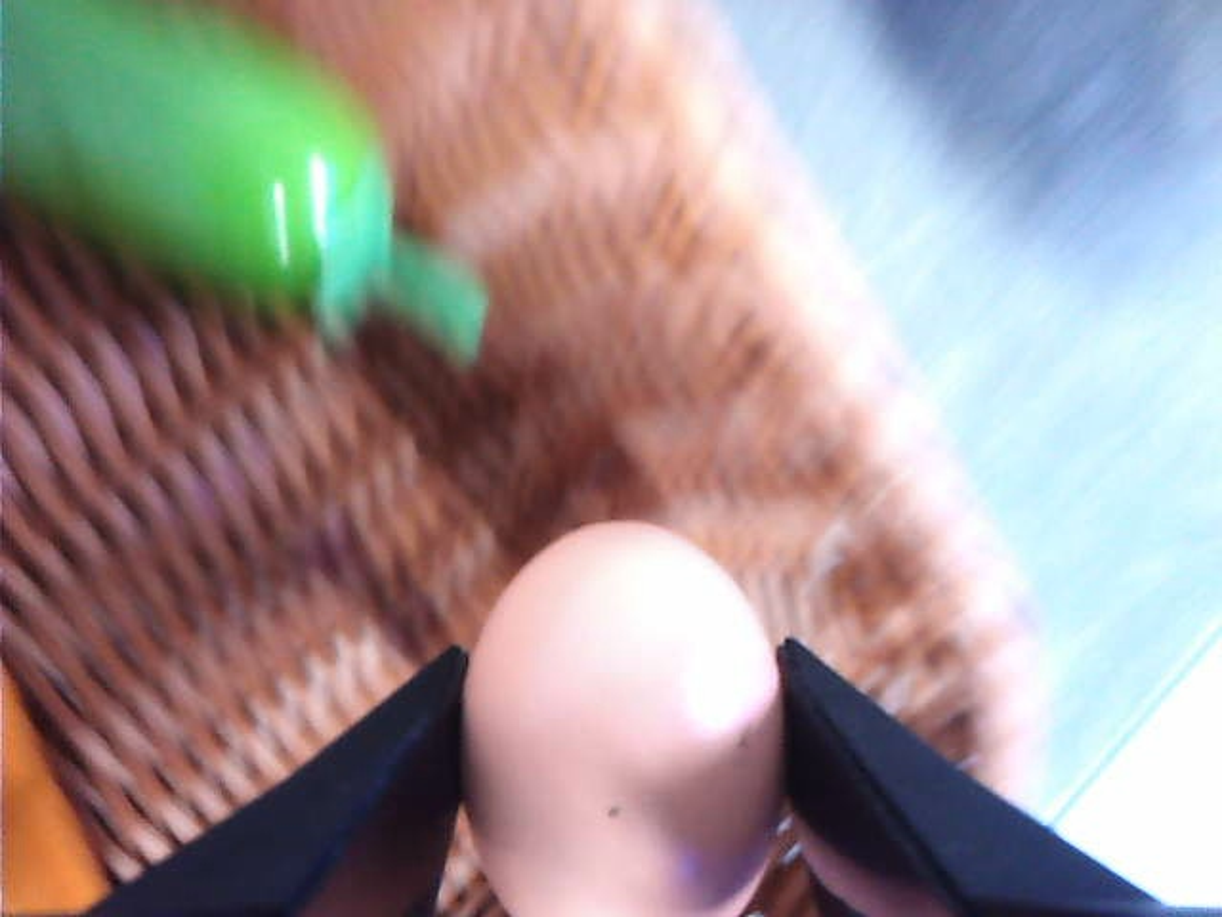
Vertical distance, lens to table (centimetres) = 17.5
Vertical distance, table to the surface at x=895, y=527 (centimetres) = 6.3
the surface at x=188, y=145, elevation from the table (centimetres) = 4.9
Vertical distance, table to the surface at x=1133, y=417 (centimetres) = 0.0
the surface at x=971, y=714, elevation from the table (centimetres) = 6.2
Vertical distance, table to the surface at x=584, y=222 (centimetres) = 5.1
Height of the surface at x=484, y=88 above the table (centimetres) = 5.0
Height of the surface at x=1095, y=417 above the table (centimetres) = 0.0
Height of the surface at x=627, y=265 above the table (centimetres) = 5.3
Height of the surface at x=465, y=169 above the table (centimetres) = 4.1
